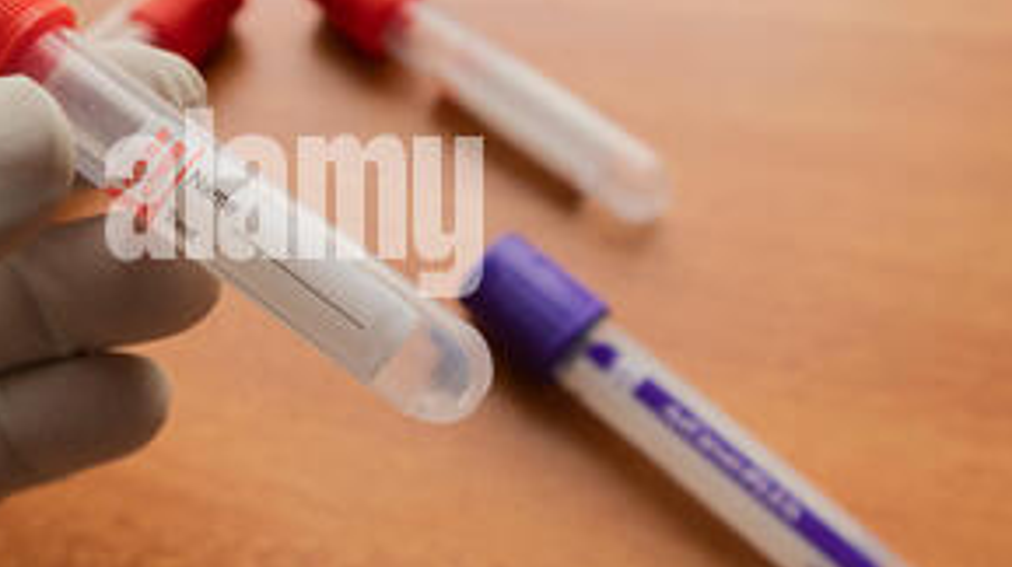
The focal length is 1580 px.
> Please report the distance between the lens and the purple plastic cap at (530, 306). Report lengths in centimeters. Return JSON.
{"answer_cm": 21.6}
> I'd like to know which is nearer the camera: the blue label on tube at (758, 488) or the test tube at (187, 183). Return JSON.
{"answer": "test tube"}
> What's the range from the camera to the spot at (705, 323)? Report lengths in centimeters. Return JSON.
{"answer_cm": 22.3}
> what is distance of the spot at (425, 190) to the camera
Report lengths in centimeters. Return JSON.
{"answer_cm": 23.4}
